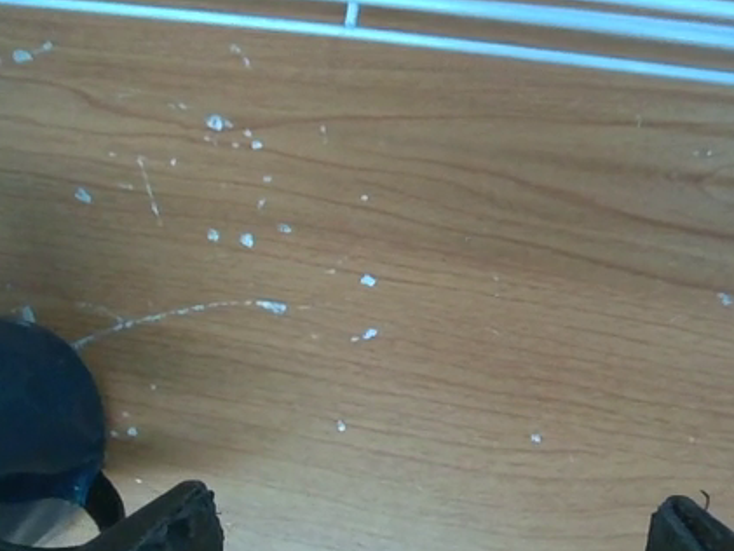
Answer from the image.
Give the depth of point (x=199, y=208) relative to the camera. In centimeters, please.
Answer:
Estimated at 24.5 centimeters.
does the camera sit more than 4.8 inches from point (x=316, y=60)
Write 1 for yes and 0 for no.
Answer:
1
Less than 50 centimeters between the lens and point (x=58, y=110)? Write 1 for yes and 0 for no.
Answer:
1
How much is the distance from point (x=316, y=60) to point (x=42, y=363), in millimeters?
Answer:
Roughly 134 millimeters.
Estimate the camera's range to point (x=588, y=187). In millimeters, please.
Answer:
It's roughly 219 millimeters from the lens.
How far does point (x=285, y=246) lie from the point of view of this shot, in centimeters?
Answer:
Somewhere near 23.7 centimeters.
